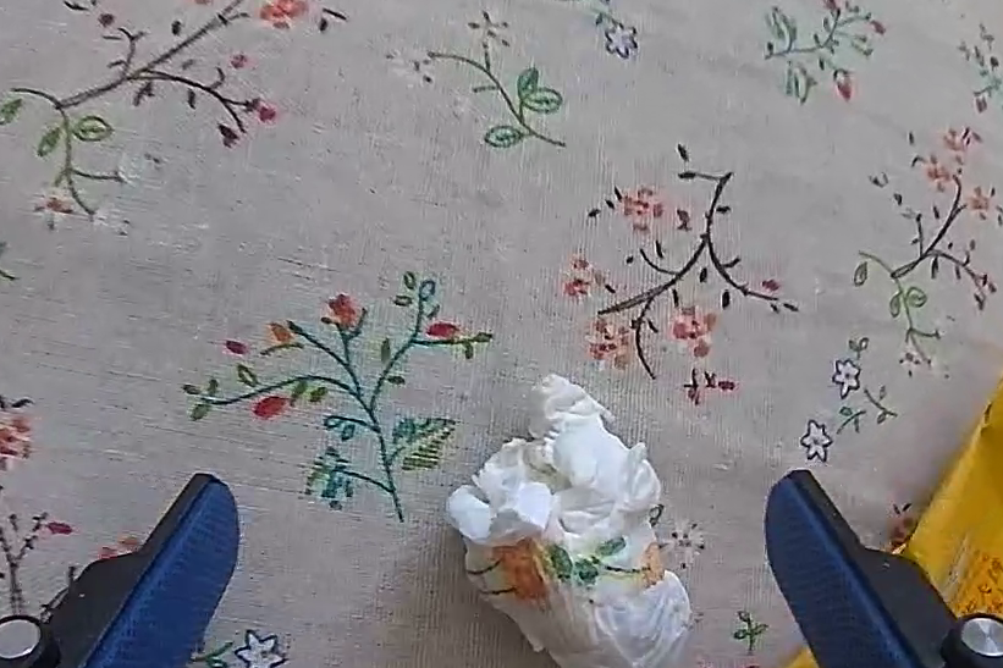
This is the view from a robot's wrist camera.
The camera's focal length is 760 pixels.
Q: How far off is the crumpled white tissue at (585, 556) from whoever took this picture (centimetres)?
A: 11.7 centimetres.
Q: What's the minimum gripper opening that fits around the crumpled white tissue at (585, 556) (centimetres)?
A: 3.6 centimetres.
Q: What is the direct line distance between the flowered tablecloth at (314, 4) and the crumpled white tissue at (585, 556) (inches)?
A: 4.9 inches.
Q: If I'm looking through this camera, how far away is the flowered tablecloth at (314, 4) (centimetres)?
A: 15.3 centimetres.
